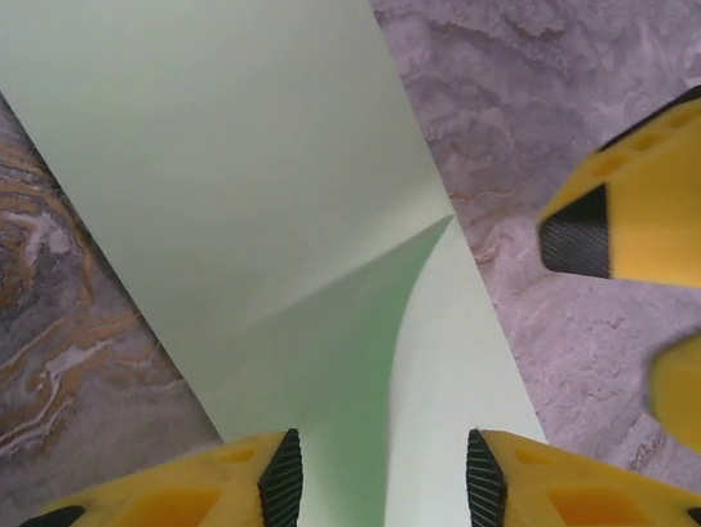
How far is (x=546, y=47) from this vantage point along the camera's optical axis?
0.637 ft

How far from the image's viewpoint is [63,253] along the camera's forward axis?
9.7 cm

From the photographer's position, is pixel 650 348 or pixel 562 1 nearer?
pixel 562 1

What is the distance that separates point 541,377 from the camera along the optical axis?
18.2 centimetres

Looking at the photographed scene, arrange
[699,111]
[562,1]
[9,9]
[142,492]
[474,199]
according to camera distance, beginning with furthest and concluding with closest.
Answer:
[562,1], [474,199], [699,111], [9,9], [142,492]

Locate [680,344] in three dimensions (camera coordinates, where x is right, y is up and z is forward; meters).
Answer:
(0.052, -0.013, 0.077)

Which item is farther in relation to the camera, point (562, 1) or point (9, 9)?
point (562, 1)

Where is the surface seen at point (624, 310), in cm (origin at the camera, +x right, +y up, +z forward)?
(12.3, -2.1, 22.0)

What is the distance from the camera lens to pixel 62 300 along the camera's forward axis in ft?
0.32

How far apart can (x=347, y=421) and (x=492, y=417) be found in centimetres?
5.9

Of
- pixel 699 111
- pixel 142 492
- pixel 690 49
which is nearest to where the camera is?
pixel 142 492

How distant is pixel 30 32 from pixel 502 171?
0.14 metres

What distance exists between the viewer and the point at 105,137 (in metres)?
0.10

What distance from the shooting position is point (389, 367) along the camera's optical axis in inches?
5.54

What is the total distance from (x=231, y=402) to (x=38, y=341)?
0.04m

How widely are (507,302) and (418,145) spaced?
6.3cm

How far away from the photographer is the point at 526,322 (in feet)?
0.58

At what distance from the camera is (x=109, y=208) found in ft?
0.34

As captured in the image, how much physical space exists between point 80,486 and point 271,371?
0.04 metres

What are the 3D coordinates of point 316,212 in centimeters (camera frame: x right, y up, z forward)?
(-0.8, 1.3, 13.0)

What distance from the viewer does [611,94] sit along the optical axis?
0.730ft

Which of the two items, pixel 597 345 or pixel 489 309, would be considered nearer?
pixel 489 309

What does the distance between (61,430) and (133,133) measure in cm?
5.9
